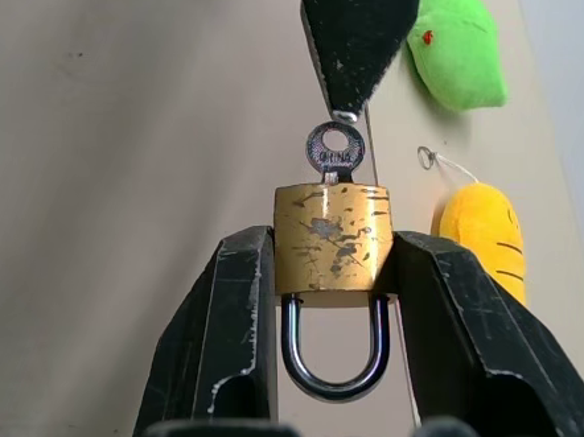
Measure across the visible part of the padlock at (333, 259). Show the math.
Physical size ≈ 6.0 cm
Endpoints: (330, 122), (337, 400)
Apparent size = √((337 - 330)² + (400 - 122)²) = 278 px
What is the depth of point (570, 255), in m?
0.493
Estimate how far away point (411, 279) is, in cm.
9.3
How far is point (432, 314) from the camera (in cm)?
7.9
